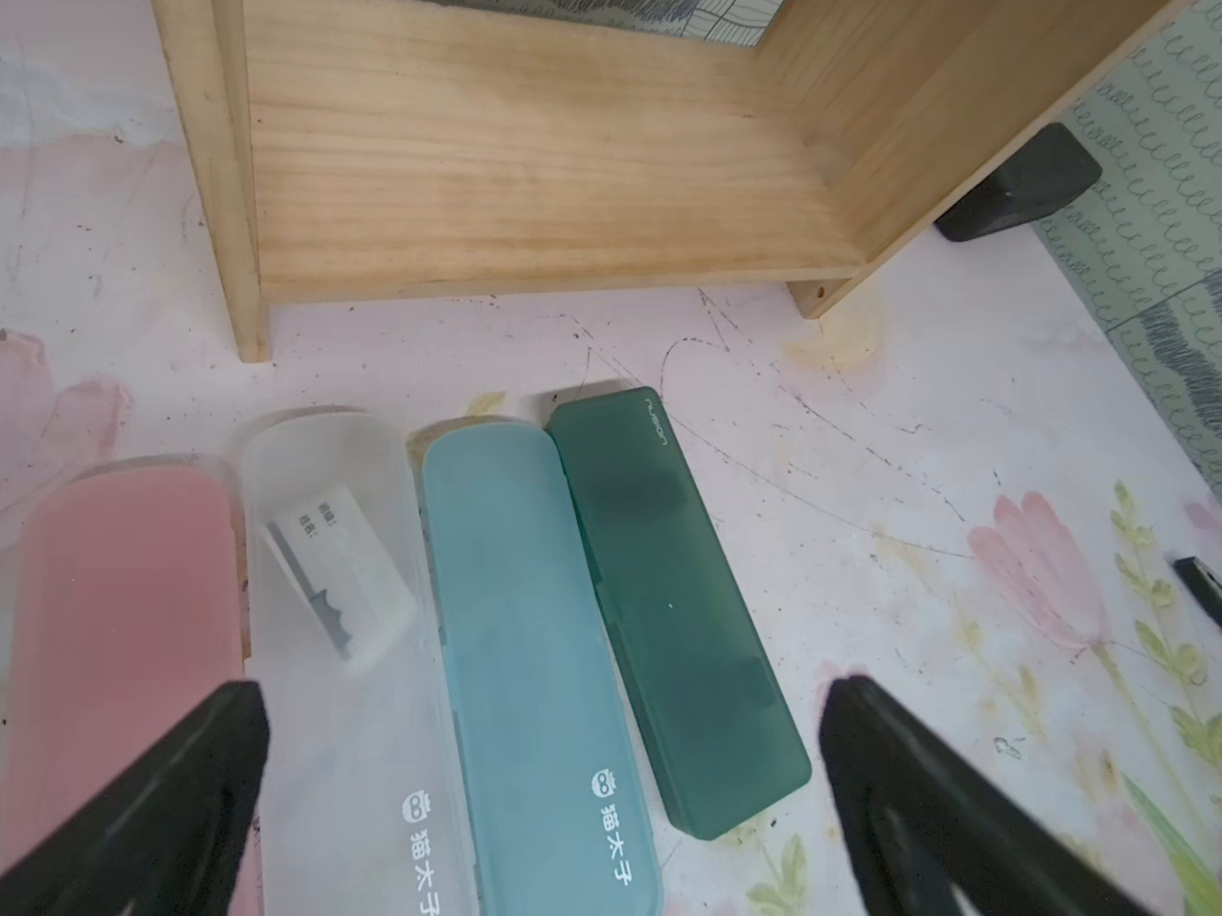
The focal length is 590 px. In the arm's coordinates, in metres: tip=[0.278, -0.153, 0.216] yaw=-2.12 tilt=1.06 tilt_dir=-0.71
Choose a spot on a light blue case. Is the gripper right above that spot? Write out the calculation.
Light blue case: at (565, 848)
Going straight down, the gripper lands at: (422, 757)
Offset right in the image ~ 0.060 m
Offset up in the image ~ -0.030 m
Image right, in the arm's axes = (cos(yaw), sin(yaw)) = (cos(-2.12), sin(-2.12)) = (-0.522, -0.853)
Image up, in the arm's axes = (-sin(yaw), cos(yaw)) = (0.853, -0.522)
Move = offset right * image right + offset up * image up = 0.060 * (-0.522, -0.853) + (-0.030) * (0.853, -0.522) = (-0.057, -0.036) m
Target = tip + move = (0.278, -0.153) + (-0.057, -0.036) = (0.221, -0.189) m
Length of the move = sqrt((-0.057)**2 + (-0.036)**2) = 0.067 m
Lined up (within 0.02 m)? 0.067 >= 0.02, so no
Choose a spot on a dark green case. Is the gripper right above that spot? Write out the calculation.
Dark green case: at (729, 760)
Going straight down, the gripper lands at: (422, 757)
Offset right in the image ~ 0.137 m
Offset up in the image ~ 0.000 m
Image right, in the arm's axes = (cos(yaw), sin(yaw)) = (cos(-2.12), sin(-2.12)) = (-0.522, -0.853)
Image up, in the arm's axes = (-sin(yaw), cos(yaw)) = (0.853, -0.522)
Move = offset right * image right + offset up * image up = 0.137 * (-0.522, -0.853) + 0.000 * (0.853, -0.522) = (-0.072, -0.117) m
Target = tip + move = (0.278, -0.153) + (-0.072, -0.117) = (0.206, -0.270) m
Length of the move = sqrt((-0.072)**2 + (-0.117)**2) = 0.137 m
Lined up (within 0.02 m)? 0.137 >= 0.02, so no
